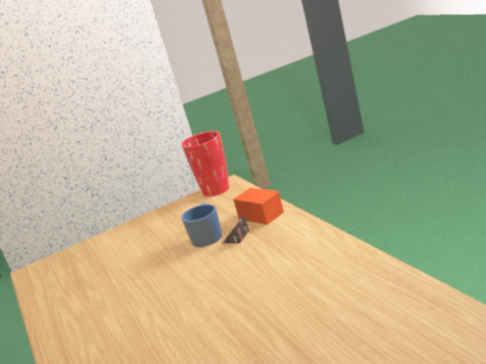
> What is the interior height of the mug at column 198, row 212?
Around 0.055 meters
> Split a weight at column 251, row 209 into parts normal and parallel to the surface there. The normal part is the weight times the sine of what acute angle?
Around 0 degrees
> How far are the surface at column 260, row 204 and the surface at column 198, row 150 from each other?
Around 0.241 meters
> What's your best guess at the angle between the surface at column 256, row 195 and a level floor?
Around 0 degrees
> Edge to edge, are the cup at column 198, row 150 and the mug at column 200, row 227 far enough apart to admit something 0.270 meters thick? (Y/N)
N
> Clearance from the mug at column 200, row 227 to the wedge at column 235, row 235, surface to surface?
Around 0.011 meters
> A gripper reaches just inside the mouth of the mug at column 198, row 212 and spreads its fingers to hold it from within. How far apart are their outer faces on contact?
Around 0.064 meters
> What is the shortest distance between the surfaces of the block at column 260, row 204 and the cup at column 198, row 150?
Around 0.136 meters
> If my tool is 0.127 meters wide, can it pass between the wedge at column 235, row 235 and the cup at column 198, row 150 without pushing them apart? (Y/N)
Y
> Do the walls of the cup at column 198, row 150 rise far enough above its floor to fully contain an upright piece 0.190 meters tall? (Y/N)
N
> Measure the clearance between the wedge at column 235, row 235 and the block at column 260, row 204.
Around 0.031 meters
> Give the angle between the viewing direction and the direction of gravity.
Around 68 degrees
